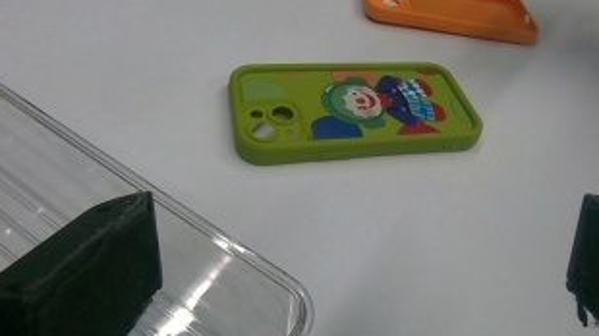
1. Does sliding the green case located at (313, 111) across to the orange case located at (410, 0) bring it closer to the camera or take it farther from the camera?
farther
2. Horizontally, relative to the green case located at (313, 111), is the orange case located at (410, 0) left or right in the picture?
right
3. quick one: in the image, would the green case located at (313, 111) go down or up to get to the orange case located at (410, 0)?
up
